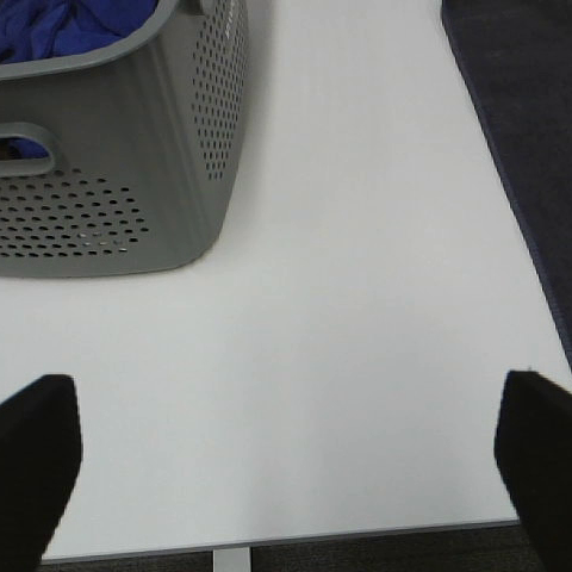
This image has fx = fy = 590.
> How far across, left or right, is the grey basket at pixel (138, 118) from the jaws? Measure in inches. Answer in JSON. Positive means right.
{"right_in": -3}
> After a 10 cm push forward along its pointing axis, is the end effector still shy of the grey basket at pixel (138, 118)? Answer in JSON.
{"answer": true}
